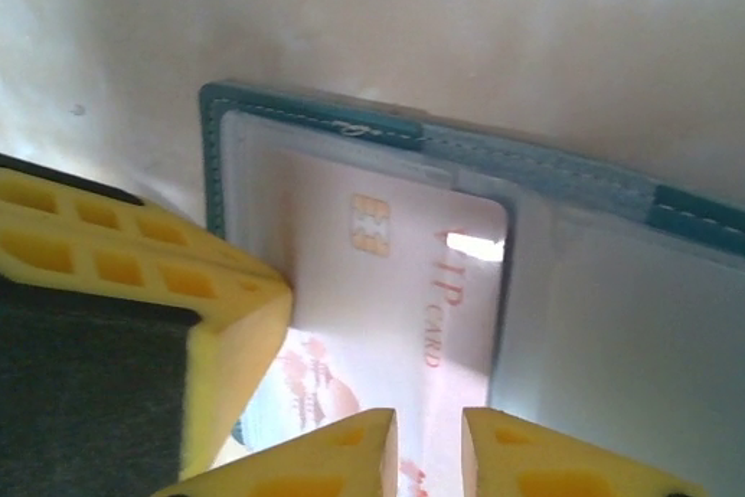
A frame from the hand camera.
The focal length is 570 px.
### what's the in-plane offset to the pale VIP card from the tool tip's line
0.007 metres left and 0.018 metres up

### Report the distance the pale VIP card lies ahead of the fingertips along the gripper's heading.
0.027 metres

